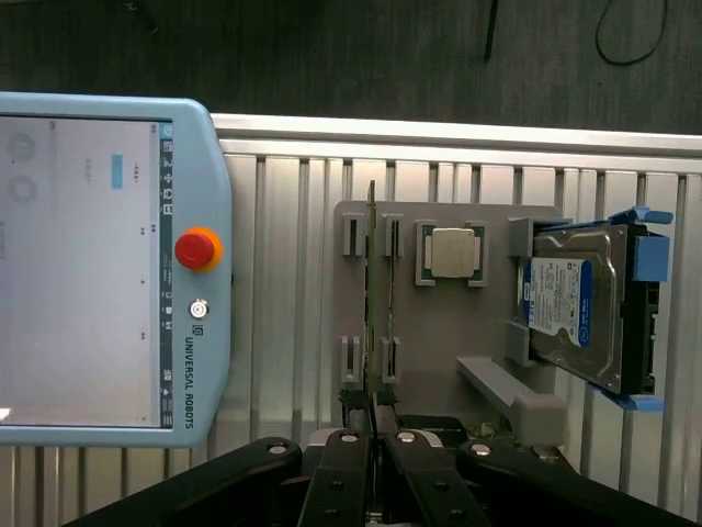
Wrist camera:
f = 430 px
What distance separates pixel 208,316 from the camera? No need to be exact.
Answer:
362 millimeters
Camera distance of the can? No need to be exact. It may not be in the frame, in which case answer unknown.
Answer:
unknown
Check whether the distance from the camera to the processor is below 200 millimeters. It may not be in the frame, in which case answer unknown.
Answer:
No
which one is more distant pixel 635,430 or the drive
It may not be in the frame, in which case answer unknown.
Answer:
Pixel 635,430
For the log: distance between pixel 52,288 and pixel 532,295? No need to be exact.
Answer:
406 millimeters
